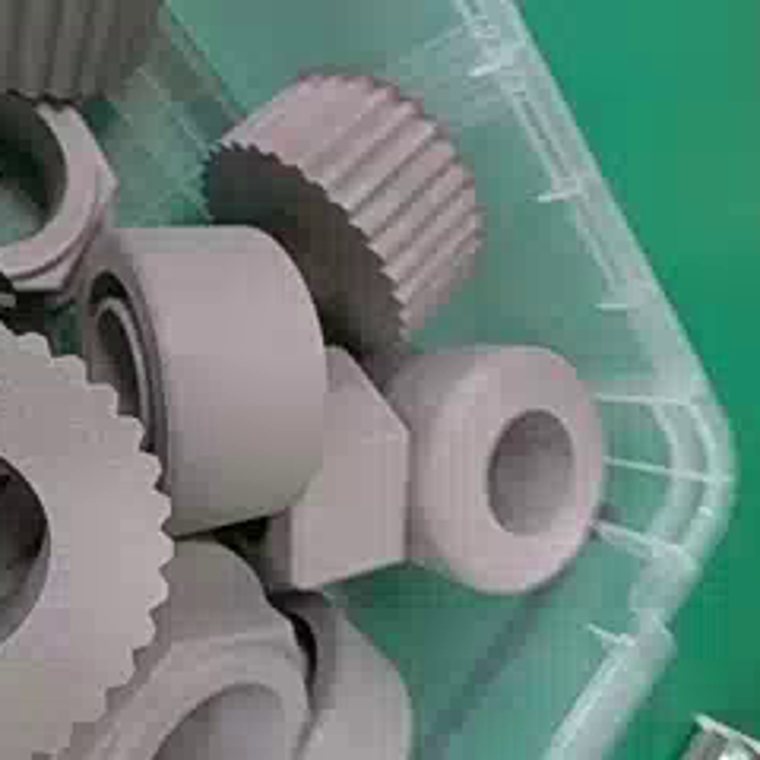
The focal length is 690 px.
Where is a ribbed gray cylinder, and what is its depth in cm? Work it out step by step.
Position in the image: (406, 191)
Edges: (263, 106), (449, 292)
Apparent size = sqrt((449 - 263)^2 + (292 - 106)^2) = 263 px
Physical size: about 9.1 cm
Depth = focal length * physical size / apparent size = 690 * 9.1 / 263 = 23.9 cm
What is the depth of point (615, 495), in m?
0.292
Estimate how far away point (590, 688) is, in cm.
24.4
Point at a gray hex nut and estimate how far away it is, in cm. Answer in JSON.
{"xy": [87, 191], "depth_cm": 22.6}
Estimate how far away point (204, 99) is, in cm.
29.9
